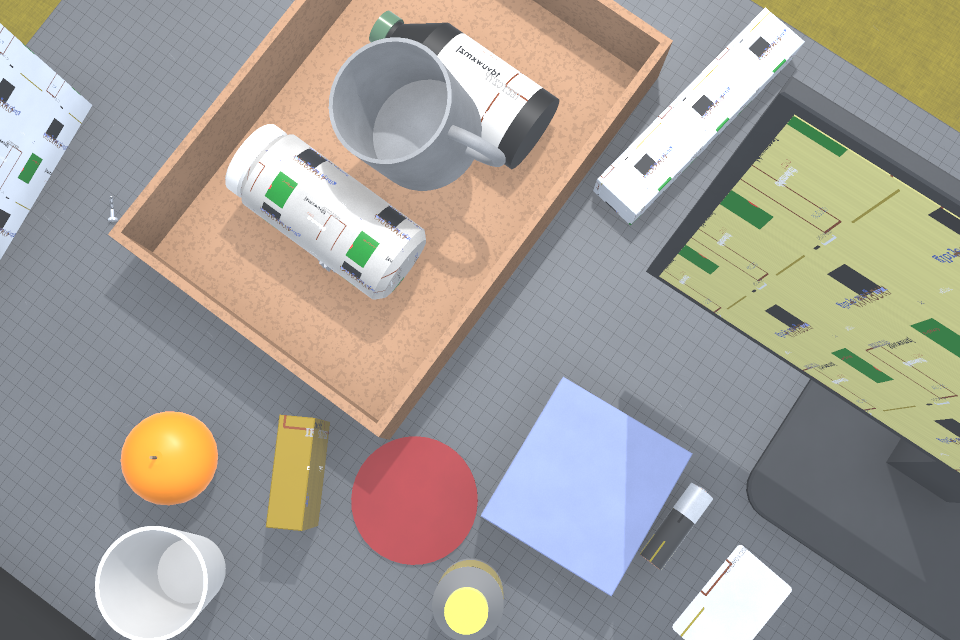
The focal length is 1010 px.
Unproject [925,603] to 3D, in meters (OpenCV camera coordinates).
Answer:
(0.346, 0.220, 0.782)

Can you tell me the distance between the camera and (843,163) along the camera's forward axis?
37.7 cm

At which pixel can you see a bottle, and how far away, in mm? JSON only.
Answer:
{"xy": [468, 600], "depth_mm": 688}

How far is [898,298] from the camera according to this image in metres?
0.460

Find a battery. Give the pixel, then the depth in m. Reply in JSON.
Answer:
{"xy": [676, 526], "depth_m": 0.783}

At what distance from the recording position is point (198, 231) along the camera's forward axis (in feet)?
2.766

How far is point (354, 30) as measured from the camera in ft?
2.842

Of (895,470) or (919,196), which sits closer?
(919,196)

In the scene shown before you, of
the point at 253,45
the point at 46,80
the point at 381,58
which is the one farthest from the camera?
the point at 253,45

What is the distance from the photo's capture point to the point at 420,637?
795mm

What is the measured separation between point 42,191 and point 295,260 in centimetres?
22.6

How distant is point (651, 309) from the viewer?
82.9 centimetres

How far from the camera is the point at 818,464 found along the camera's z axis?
799 mm

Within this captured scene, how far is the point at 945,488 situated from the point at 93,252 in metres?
0.704

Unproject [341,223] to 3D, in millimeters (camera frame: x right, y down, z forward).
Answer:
(-104, -72, 757)

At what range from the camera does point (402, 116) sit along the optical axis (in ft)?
2.598

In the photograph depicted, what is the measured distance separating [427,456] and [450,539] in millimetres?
68

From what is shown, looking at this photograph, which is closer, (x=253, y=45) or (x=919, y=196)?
(x=919, y=196)

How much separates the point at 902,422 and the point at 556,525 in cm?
25.4
